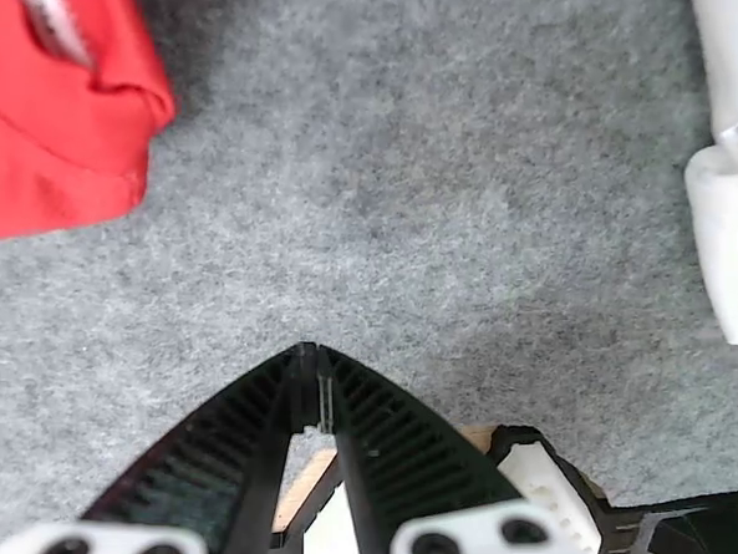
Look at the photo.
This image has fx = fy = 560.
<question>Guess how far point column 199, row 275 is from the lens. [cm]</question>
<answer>15.3</answer>
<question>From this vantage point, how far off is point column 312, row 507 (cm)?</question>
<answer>21.4</answer>
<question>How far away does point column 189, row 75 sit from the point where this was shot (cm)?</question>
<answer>12.5</answer>
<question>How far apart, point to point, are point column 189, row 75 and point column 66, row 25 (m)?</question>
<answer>0.033</answer>
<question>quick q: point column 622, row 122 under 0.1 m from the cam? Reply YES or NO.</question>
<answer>NO.</answer>
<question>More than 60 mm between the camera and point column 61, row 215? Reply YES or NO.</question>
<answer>YES.</answer>
